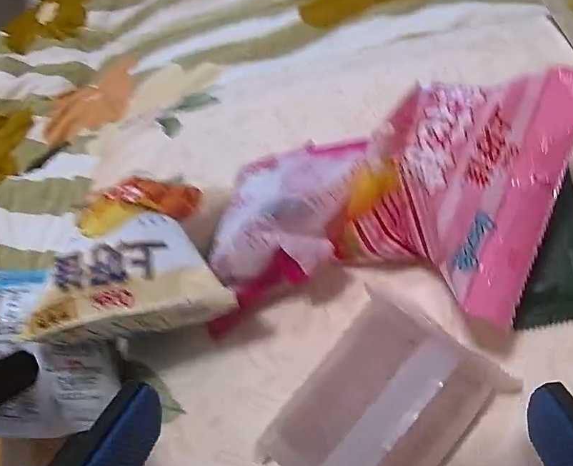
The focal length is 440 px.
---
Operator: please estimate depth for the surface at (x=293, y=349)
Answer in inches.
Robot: approx. 7.8 inches
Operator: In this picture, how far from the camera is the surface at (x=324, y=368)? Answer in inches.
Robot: approx. 7.3 inches
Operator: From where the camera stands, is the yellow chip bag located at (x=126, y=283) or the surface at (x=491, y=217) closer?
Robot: the surface at (x=491, y=217)
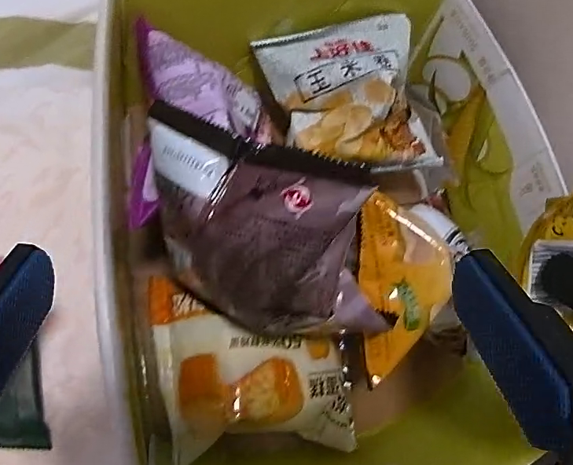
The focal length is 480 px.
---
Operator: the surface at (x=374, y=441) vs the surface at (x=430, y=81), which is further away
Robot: the surface at (x=430, y=81)
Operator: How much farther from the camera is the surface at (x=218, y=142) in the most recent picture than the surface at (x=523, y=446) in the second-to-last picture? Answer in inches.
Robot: 2.5 inches
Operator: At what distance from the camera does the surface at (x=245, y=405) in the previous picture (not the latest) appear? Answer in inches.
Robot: approx. 7.7 inches
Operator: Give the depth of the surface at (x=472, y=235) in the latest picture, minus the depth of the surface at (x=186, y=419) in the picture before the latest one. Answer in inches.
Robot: 5.7 inches
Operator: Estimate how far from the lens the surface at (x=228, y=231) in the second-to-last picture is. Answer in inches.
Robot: approx. 7.7 inches
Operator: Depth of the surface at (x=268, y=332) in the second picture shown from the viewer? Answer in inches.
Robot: approx. 9.3 inches
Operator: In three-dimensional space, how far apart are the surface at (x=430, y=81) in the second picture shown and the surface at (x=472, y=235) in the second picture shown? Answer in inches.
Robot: approx. 5.1 inches
